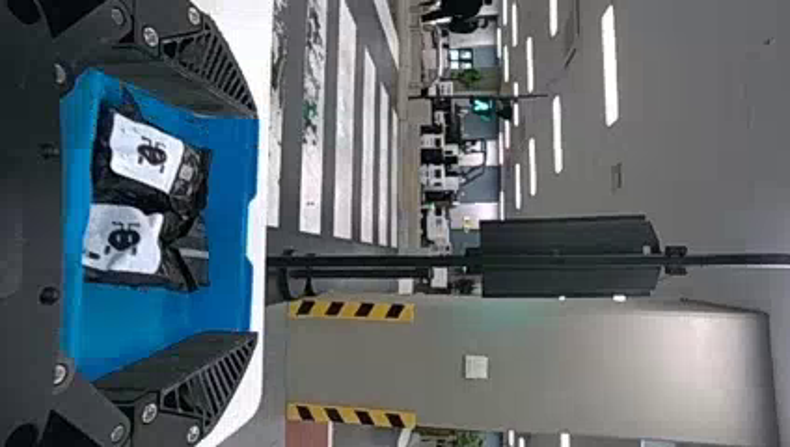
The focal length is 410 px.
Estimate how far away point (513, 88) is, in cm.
746.4
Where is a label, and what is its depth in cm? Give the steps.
Position in the image: (146, 151)
Edge pixels: (110, 140), (177, 167)
Size in the image = √((177 − 110)² + (167 − 140)²) = 72 px
Actual size ≈ 6.3 cm
Distance from the camera = focal length × actual size ÷ size in the image = 410 × 6.3 ÷ 72 = 35.9 cm
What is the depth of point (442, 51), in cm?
755.8
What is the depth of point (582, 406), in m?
2.231
